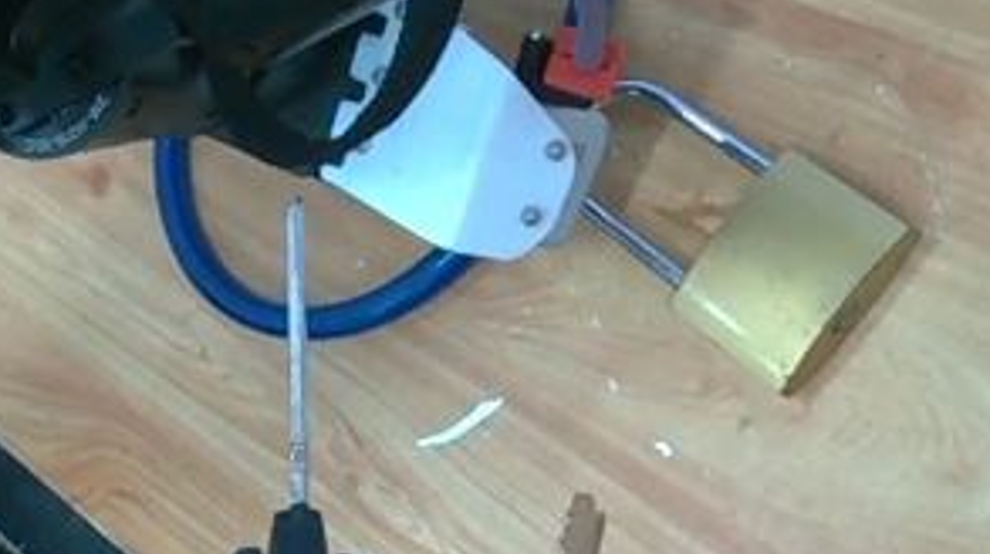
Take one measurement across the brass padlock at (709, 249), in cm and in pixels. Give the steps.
Real size ~ 5.0 cm
Endpoints: (673, 306), (771, 156)
Apparent size = sqrt((771 - 673)**2 + (306 - 156)**2) = 179 px
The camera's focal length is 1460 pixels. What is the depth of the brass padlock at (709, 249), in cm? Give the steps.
Depth = focal length * real size / apparent size = 1460 * 5.0 / 179 = 40.8 cm
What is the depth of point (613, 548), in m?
0.437
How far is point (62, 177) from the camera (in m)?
0.608
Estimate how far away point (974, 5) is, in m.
0.403
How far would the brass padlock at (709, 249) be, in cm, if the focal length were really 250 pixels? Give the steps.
Depth = focal length * real size / apparent size = 250 * 5.0 / 179 = 7.0 cm
